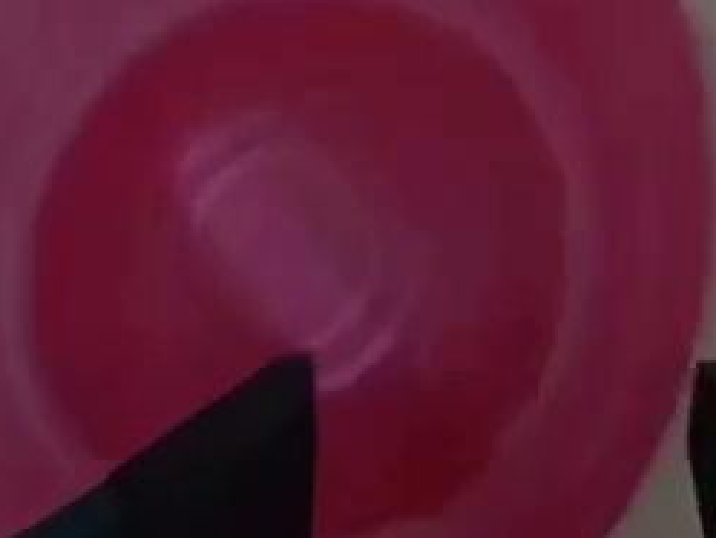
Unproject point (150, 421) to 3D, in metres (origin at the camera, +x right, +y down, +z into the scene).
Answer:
(-0.030, 0.022, 0.141)

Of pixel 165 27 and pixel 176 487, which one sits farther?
pixel 165 27

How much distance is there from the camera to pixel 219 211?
140 mm

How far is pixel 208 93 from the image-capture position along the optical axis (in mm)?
142

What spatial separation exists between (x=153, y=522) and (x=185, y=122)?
8.4 centimetres

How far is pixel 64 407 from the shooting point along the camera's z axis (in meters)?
0.15

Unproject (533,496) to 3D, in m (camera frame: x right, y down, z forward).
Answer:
(0.024, 0.030, 0.126)

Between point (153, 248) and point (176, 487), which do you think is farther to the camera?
point (153, 248)

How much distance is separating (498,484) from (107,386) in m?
0.06

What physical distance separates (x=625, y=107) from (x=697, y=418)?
0.159 feet

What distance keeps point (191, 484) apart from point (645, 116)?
84mm

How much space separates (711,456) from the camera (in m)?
0.10

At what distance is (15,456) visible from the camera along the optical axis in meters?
0.15

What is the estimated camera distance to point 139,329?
0.469 ft

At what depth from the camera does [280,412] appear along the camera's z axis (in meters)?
0.09

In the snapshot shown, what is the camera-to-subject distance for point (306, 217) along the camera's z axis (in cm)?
13.6

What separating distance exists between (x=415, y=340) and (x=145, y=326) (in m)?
0.04

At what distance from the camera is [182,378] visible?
5.50 inches

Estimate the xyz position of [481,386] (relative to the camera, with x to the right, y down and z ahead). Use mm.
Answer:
(17, 16, 128)

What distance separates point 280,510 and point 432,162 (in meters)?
0.06

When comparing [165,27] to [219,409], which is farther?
[165,27]
